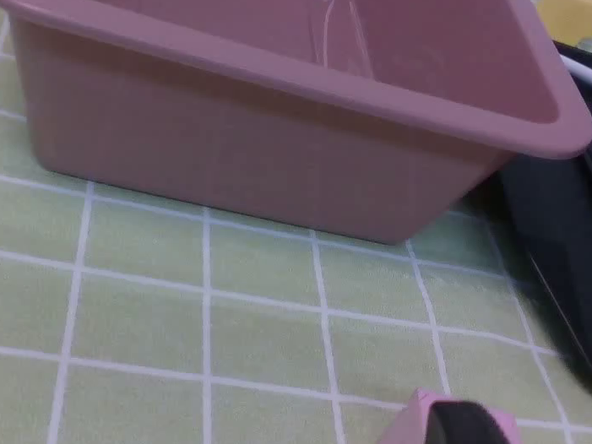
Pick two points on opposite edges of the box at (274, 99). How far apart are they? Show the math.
Actual span ≈ 20.7 cm
Opposite edges: (25, 99), (582, 99)
Apparent span = 582 - 25 = 557 px
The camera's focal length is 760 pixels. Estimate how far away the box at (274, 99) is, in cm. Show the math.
Depth = focal length × actual span / apparent span = 760 × 20.7 / 557 = 28.2 cm
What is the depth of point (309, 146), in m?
0.276
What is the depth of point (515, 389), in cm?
30.7
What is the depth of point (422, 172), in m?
0.287
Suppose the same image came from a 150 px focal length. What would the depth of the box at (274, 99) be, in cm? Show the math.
Depth = focal length × actual span / apparent span = 150 × 20.7 / 557 = 5.6 cm
